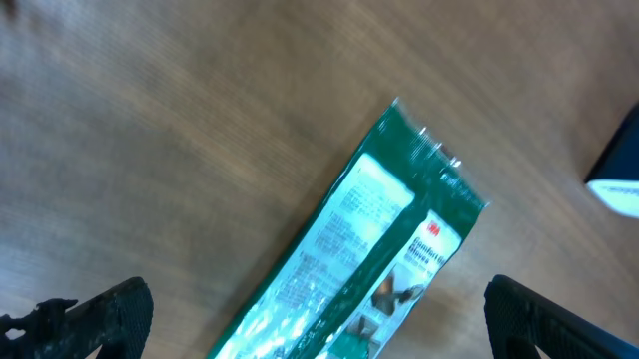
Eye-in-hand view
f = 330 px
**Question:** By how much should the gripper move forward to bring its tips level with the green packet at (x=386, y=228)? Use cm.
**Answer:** 12.4

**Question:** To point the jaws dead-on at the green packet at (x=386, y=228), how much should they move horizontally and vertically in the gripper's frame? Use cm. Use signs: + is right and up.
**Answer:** [+4.9, -6.2]

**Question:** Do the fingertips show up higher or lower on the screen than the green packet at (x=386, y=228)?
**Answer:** lower

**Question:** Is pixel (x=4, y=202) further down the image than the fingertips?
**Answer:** no

